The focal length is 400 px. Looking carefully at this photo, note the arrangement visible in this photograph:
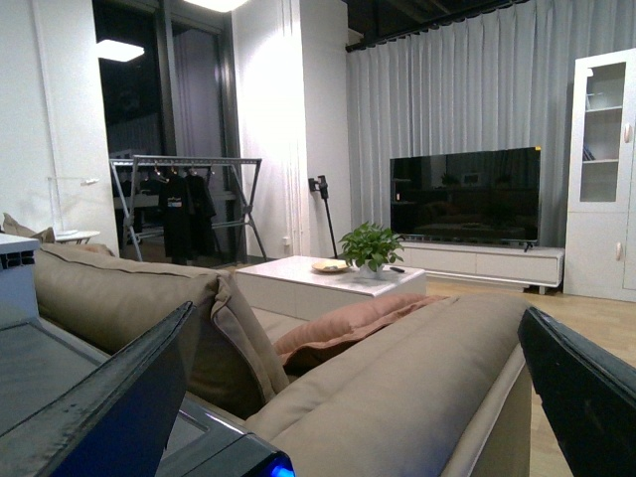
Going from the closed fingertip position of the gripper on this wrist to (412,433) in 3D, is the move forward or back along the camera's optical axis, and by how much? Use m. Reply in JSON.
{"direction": "forward", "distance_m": 0.377}

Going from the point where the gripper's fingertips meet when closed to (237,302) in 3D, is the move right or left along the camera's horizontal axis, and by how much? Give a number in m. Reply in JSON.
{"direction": "left", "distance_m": 0.138}

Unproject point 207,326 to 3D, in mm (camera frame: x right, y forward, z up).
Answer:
(-171, 612, -126)

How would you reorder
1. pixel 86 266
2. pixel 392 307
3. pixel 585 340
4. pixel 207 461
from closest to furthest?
pixel 585 340
pixel 207 461
pixel 86 266
pixel 392 307

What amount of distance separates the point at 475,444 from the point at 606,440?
0.553 meters

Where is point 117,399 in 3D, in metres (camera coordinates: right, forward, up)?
(-0.034, 0.067, -0.026)

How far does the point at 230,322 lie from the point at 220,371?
84 millimetres

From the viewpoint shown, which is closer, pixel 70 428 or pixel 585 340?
pixel 70 428

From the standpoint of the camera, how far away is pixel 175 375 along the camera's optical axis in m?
0.087

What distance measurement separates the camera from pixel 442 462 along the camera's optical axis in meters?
0.488

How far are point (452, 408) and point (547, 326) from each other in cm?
54.3

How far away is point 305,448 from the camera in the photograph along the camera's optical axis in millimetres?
411

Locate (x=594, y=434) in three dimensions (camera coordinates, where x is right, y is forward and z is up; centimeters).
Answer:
(5.3, 7.5, -3.6)

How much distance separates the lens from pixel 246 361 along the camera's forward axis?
61.1 cm

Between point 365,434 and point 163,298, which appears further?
point 163,298

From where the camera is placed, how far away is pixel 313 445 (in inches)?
16.27

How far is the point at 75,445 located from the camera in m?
0.058

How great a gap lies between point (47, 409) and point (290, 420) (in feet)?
1.507

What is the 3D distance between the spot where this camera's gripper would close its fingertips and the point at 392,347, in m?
0.652

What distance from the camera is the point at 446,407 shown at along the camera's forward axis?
1.826 ft

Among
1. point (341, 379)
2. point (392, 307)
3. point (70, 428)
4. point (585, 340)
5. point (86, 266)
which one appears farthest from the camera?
point (392, 307)

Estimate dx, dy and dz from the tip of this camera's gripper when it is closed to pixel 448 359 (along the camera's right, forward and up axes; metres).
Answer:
(0.209, 0.560, -0.173)

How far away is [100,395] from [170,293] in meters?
0.638

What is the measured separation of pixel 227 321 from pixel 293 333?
482 mm

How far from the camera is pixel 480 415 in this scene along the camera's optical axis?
1.988 feet

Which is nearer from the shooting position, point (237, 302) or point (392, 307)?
point (237, 302)

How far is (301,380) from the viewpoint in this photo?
0.597 meters
